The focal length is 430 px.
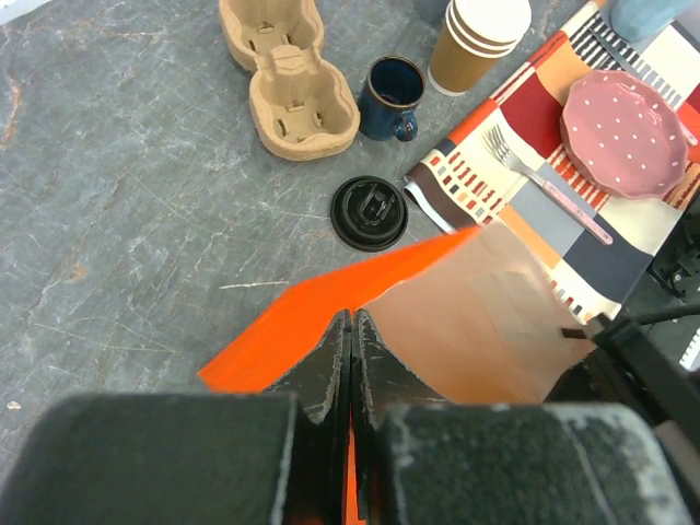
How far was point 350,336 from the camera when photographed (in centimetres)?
12.0

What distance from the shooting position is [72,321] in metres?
0.400

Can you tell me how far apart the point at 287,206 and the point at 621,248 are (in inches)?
17.00

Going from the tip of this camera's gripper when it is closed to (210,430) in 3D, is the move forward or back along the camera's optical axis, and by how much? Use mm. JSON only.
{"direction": "back", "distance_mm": 117}

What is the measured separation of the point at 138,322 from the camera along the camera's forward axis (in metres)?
0.412

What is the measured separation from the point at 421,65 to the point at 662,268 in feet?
1.353

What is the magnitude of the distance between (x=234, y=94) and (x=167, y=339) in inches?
11.15

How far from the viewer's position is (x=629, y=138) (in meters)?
0.595

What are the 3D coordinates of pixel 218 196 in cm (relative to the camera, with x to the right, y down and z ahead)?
(-14.8, -7.3, 45.9)

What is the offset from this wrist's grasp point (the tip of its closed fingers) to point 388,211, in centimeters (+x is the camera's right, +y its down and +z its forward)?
(3.8, -7.7, 33.3)

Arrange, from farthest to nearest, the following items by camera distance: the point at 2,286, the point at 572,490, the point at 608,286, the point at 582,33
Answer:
the point at 582,33 > the point at 608,286 > the point at 2,286 > the point at 572,490

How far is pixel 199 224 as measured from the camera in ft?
1.468

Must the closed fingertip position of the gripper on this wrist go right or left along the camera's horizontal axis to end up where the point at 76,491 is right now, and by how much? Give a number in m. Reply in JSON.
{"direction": "left", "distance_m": 0.018}

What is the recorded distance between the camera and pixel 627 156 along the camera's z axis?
0.586 meters

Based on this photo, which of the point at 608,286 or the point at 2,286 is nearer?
the point at 2,286

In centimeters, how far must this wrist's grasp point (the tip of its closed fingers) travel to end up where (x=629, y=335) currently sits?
10.3

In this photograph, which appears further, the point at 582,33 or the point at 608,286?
the point at 582,33

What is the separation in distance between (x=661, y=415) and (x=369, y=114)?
15.97 inches

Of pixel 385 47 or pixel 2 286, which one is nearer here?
pixel 2 286

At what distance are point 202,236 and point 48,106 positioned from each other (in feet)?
0.695

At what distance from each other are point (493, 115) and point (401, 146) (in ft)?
0.441

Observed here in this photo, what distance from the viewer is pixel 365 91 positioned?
452mm

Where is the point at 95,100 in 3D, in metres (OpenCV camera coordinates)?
(-0.280, -0.176, 0.456)

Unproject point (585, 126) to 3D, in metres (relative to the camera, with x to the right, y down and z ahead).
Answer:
(0.315, -0.189, 0.583)

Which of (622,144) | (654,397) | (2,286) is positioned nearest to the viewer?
(654,397)

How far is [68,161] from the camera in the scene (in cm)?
43.4

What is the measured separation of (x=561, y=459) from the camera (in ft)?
0.100
